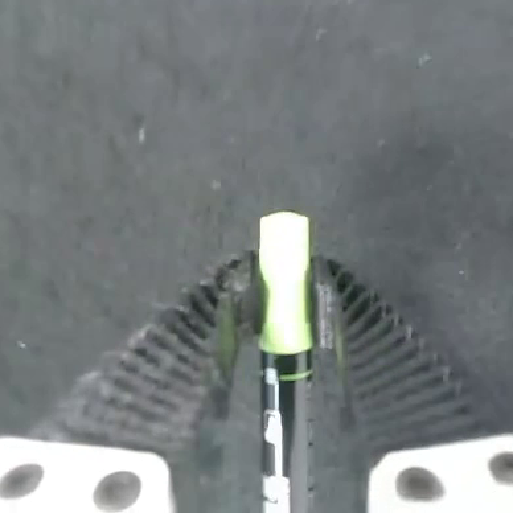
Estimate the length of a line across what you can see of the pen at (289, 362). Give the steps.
Actual span ≈ 1.0 cm
Edges: (262, 362), (311, 362)
Apparent span = 311 - 262 = 49 px
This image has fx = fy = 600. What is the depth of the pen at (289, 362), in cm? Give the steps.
Depth = focal length · actual span / apparent span = 600 · 1.0 / 49 = 12.2 cm
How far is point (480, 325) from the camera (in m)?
0.16
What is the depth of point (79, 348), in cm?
16.3
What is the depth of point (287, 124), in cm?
15.1
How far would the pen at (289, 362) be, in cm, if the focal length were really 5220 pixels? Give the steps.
Depth = focal length · actual span / apparent span = 5220 · 1.0 / 49 = 106.5 cm
